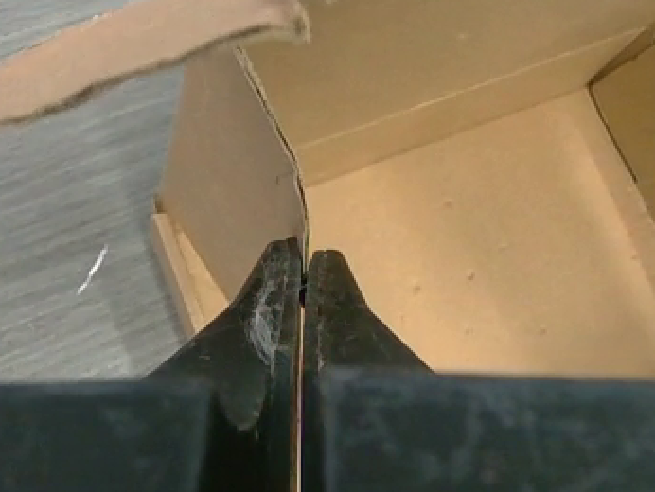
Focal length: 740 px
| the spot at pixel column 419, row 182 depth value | 37.9 cm |
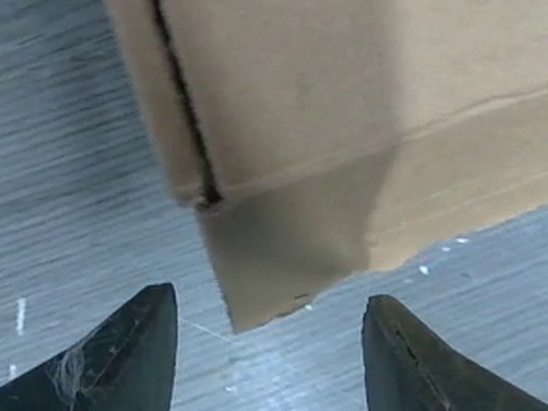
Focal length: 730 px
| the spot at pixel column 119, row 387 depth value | 9.7 cm |
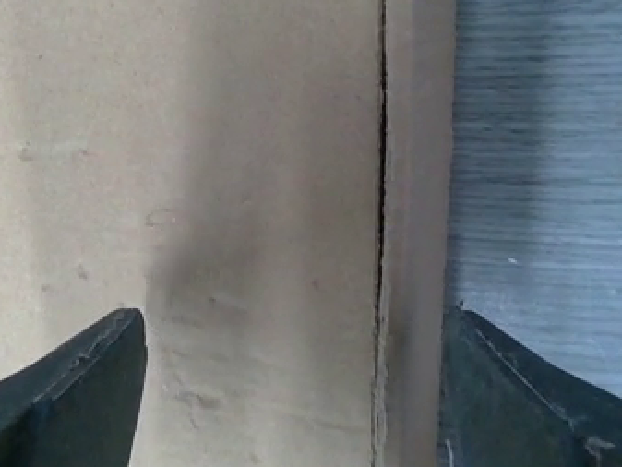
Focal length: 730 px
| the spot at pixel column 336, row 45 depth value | 13.0 cm |
